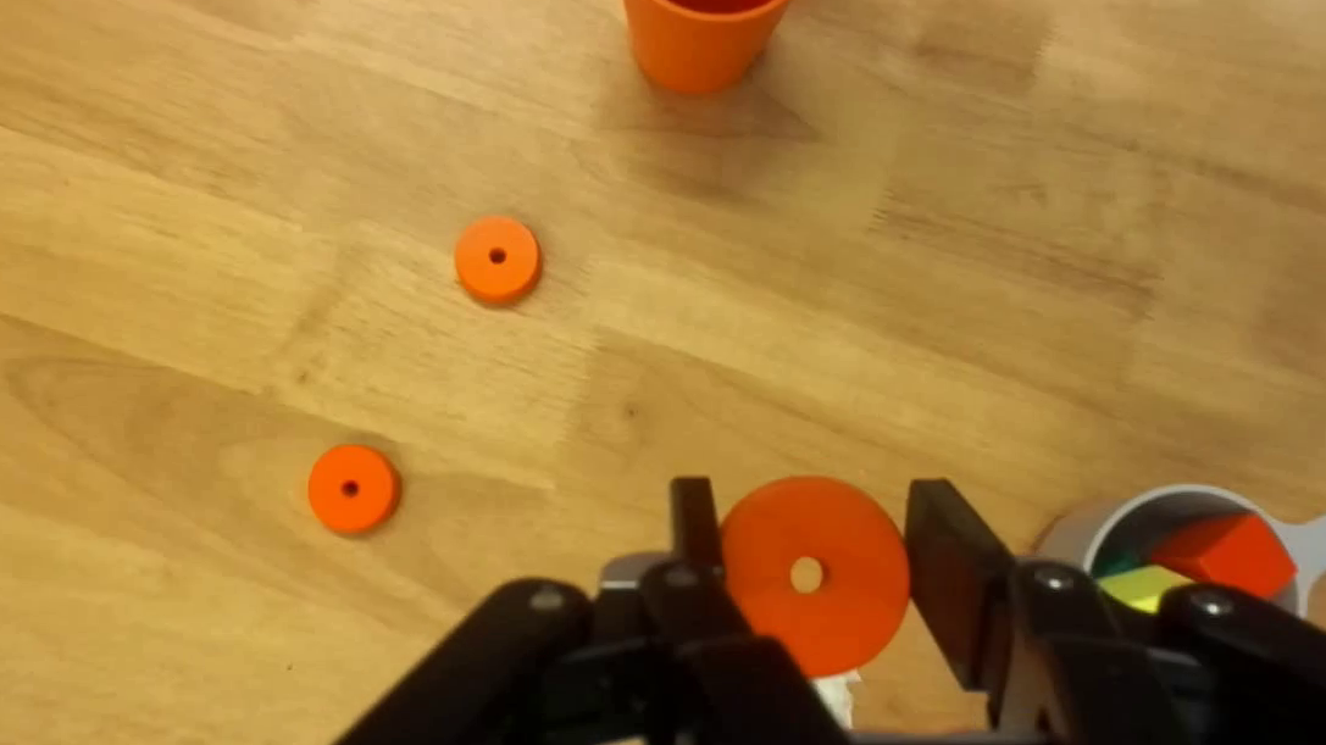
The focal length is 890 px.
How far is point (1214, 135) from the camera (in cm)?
41.1
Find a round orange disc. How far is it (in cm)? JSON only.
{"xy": [354, 483], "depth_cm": 38.0}
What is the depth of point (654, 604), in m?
0.120
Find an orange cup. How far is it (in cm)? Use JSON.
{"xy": [700, 32], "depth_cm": 32.6}
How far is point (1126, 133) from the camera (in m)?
0.409
